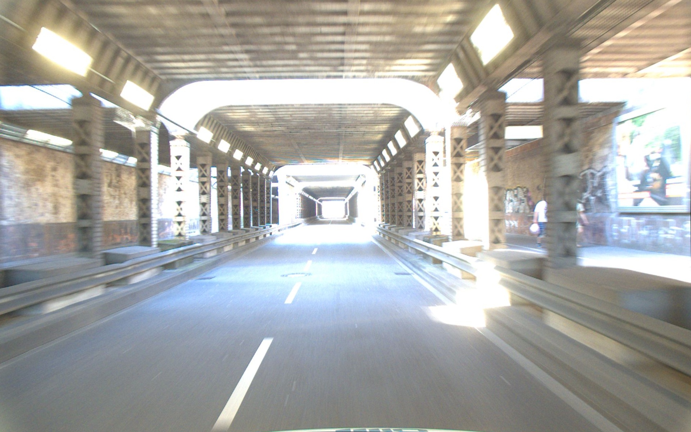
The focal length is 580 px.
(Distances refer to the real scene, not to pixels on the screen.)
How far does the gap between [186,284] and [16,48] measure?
686 centimetres

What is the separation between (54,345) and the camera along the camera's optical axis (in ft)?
24.9

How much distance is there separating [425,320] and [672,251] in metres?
10.2

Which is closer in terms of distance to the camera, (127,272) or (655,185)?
(127,272)

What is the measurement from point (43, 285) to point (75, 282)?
3.84 feet

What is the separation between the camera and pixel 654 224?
651 inches

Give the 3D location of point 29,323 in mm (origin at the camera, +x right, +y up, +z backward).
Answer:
(-4308, -1420, -7790)

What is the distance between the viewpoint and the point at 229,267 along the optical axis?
17883 millimetres

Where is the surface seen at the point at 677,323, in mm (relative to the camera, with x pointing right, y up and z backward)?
(2471, -798, -4398)

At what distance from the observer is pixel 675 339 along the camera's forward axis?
4469 mm

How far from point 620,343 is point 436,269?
8256 millimetres

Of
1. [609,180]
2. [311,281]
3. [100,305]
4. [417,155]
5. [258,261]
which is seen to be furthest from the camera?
[417,155]

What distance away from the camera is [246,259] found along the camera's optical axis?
66.8ft

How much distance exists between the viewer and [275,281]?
13532 millimetres

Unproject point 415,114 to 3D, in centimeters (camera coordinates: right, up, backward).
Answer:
(199, 287, -1786)

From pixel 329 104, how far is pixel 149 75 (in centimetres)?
635

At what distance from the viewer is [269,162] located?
3718 cm

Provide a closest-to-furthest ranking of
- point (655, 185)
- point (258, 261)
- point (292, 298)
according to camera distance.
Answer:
point (292, 298)
point (655, 185)
point (258, 261)

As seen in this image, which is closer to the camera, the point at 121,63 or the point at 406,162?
the point at 121,63

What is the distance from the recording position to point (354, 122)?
22.2 m

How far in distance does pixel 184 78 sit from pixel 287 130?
9.84 m

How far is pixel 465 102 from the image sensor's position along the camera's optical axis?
13645mm
